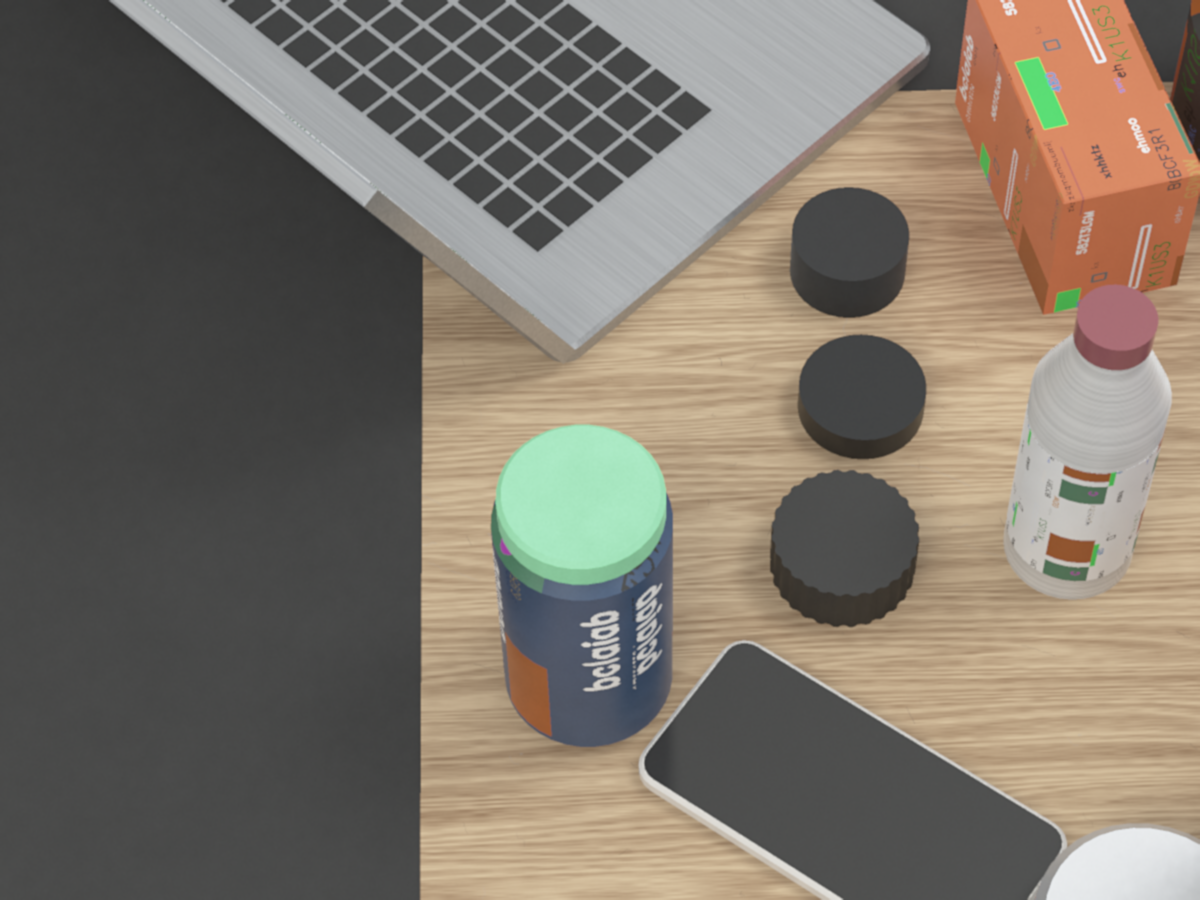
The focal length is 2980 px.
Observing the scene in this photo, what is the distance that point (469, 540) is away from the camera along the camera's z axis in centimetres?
124.8

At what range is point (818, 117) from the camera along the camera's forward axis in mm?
1352

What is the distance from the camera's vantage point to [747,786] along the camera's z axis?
1.18 metres

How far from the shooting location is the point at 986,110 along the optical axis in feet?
4.33

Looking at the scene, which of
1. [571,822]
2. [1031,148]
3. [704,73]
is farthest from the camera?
[704,73]

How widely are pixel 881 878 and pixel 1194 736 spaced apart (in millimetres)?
144

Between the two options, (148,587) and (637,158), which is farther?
(637,158)

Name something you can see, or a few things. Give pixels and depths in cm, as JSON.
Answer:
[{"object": "phone", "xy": [839, 791], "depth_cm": 117.3}, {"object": "cap", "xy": [844, 548], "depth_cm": 121.3}]

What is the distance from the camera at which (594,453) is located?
110.1 cm

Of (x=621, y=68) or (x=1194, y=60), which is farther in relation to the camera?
(x=621, y=68)

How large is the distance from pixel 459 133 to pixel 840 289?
0.19 m

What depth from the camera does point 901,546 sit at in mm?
1213

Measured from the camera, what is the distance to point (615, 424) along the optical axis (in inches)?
50.32

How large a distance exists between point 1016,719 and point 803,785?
9.3cm

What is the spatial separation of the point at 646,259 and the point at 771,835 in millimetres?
281

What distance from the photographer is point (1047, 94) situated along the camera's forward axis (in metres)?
1.27

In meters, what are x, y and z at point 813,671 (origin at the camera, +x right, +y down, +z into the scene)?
(0.087, 0.090, 1.211)

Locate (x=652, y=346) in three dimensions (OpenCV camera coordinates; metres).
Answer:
(0.023, -0.045, 1.300)
